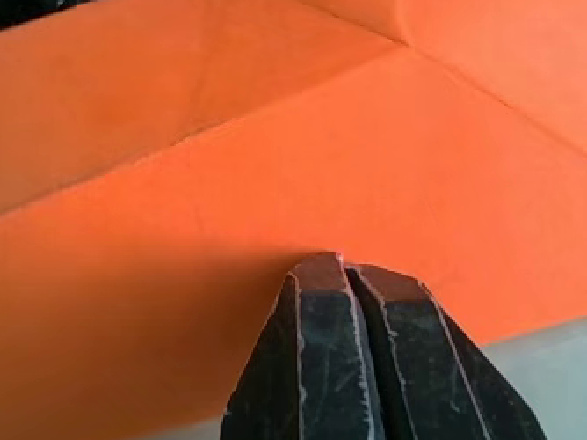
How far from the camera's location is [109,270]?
103mm

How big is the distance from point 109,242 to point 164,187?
11 mm

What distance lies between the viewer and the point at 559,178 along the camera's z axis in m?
0.107

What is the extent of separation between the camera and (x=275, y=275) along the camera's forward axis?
0.106 metres

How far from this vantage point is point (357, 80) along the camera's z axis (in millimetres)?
105

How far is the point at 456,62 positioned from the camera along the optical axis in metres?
0.105

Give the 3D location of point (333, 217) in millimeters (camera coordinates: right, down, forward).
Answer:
(6, 0, 106)

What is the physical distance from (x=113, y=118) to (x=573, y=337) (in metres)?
0.084

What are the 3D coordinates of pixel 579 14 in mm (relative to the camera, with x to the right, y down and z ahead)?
(47, -34, 112)

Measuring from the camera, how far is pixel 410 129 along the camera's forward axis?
0.106 meters

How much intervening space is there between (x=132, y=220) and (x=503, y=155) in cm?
5.8

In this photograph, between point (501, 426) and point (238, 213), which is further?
point (238, 213)

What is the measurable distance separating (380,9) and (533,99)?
28 millimetres

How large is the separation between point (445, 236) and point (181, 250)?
41mm

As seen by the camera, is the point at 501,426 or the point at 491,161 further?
the point at 491,161

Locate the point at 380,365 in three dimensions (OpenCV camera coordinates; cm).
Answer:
(0.9, 1.5, 7.1)

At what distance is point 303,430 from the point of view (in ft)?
0.202

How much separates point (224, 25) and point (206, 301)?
4.4 centimetres

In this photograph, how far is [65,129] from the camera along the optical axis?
0.104 meters

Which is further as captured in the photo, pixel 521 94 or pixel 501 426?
pixel 521 94

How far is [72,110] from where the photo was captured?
0.345 feet
